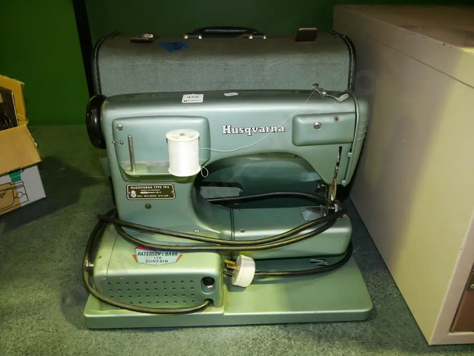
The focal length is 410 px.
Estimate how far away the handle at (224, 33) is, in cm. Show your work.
Endpoints: (184, 34), (265, 33)
Real size ≈ 14.0 cm
Size in pixels = √((265 - 184)² + (34 - 33)²) = 81 px
Depth = focal length × real size / size in pixels = 410 × 14.0 / 81 = 70.9 cm
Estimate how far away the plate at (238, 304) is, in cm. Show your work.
Endpoints: (89, 328), (367, 286)
Real size ≈ 43.6 cm
Size in pixels = √((367 - 89)² + (328 - 286)²) = 281 px
Depth = focal length × real size / size in pixels = 410 × 43.6 / 281 = 63.6 cm
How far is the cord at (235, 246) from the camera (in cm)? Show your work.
Endpoints: (81, 266), (352, 248)
Real size ≈ 39.8 cm
Size in pixels = √((352 - 81)² + (266 - 248)²) = 272 px
Depth = focal length × real size / size in pixels = 410 × 39.8 / 272 = 60.0 cm
